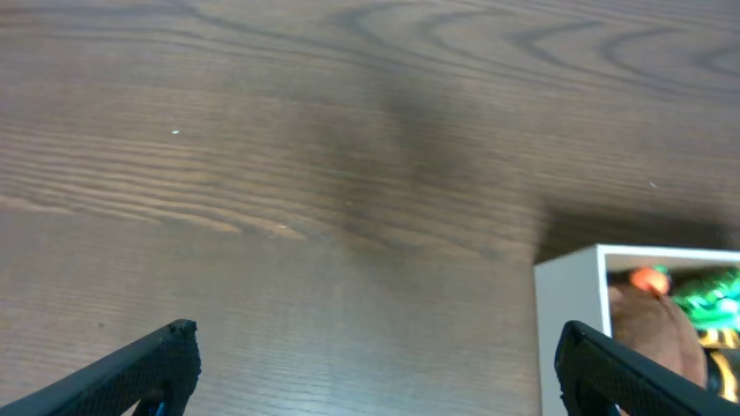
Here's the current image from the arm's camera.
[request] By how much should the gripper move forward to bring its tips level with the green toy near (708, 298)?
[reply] ~136 mm
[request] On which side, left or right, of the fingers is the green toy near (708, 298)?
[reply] right
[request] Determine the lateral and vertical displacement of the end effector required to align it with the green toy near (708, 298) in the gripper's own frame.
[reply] right by 235 mm; down by 98 mm
